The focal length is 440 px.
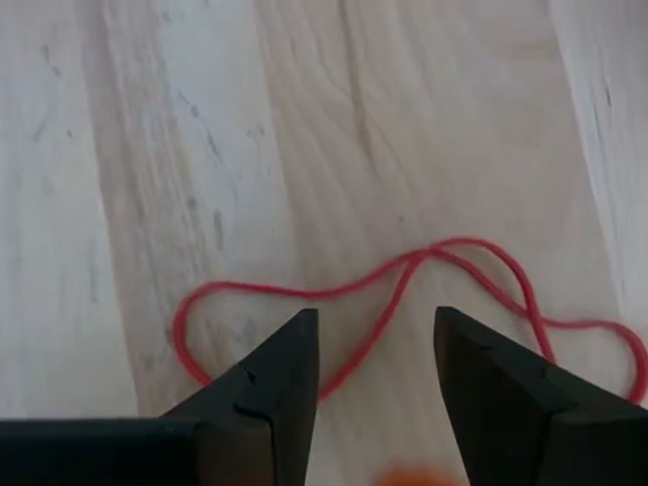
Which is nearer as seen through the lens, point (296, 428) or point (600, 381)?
point (296, 428)

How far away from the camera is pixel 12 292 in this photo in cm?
10.9

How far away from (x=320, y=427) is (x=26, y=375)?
75mm

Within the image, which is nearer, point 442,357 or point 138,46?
point 442,357

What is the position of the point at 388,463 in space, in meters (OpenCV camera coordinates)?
(0.018, 0.061, 0.120)

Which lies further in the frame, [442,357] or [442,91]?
[442,91]

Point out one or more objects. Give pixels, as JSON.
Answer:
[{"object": "red band", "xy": [390, 309]}]

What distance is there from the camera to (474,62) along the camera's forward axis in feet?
0.445

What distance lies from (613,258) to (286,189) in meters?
0.106

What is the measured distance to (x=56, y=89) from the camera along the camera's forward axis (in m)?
0.115

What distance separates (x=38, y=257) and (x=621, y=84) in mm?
184

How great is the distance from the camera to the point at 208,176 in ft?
0.392

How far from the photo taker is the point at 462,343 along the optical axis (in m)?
0.085

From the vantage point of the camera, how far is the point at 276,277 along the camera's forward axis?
0.120 m

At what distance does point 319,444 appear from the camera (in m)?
0.117

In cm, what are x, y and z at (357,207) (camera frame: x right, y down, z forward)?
(1.0, -1.0, 12.5)

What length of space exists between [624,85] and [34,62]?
17.9 centimetres

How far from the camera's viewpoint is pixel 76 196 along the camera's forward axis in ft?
0.374
